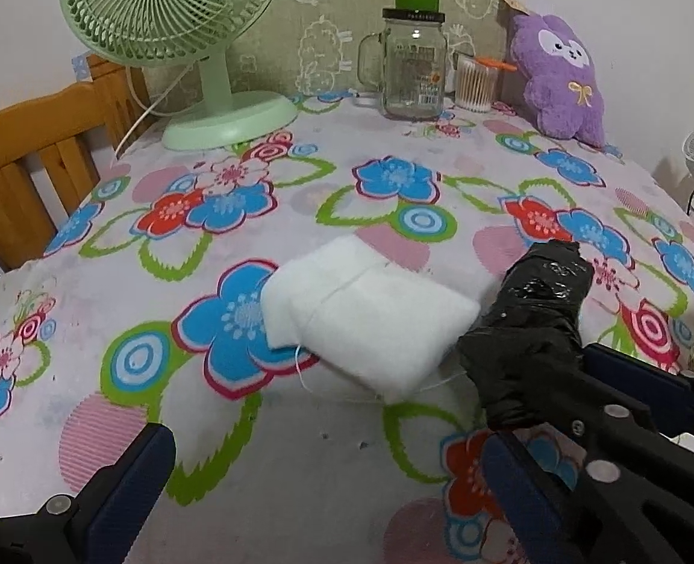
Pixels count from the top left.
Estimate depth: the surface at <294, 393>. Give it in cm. ~16.5 centimeters
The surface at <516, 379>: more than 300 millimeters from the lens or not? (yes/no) no
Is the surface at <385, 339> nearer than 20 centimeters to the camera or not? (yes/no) yes
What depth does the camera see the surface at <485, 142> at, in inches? ~15.1 inches
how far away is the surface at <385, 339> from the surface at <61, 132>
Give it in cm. ~63.8 centimeters
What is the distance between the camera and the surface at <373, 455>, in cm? ~14.3 centimeters
